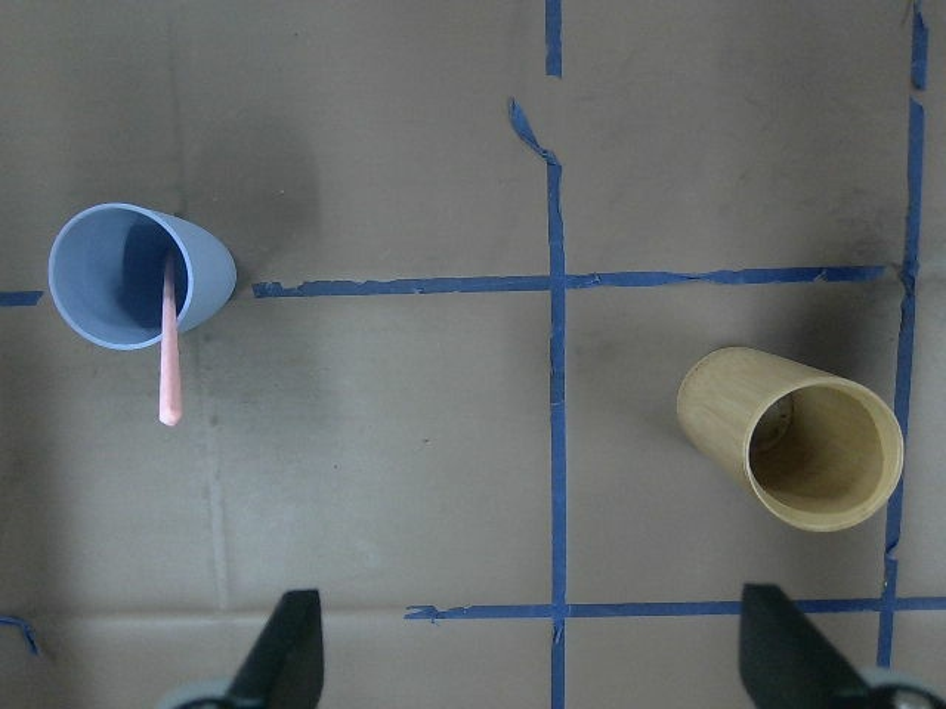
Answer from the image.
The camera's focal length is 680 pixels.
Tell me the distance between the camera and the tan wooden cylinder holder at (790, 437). about 46.3 centimetres
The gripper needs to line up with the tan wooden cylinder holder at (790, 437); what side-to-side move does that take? right by 20.0 centimetres
